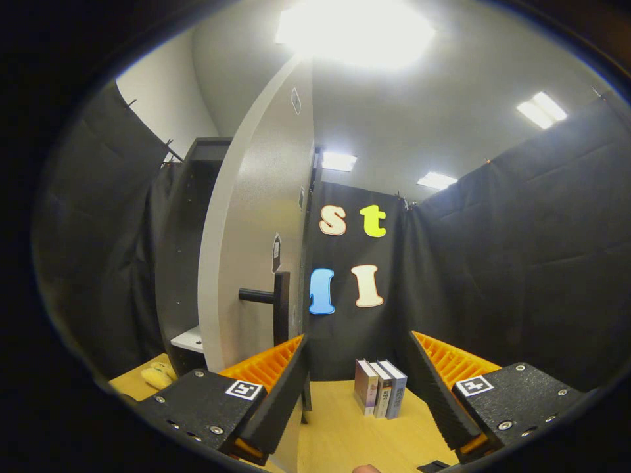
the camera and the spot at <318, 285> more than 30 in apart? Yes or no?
no
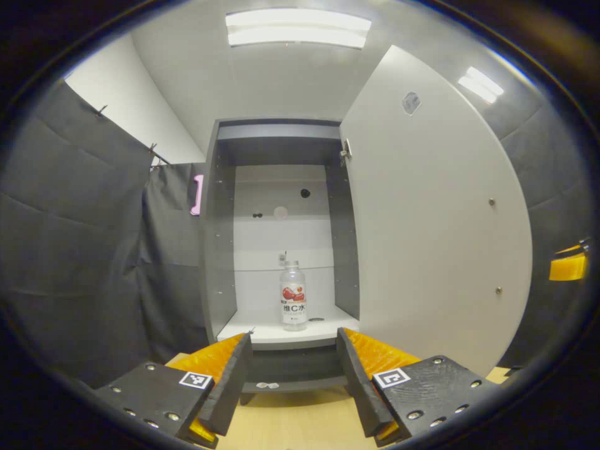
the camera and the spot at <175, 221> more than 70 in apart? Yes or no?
no
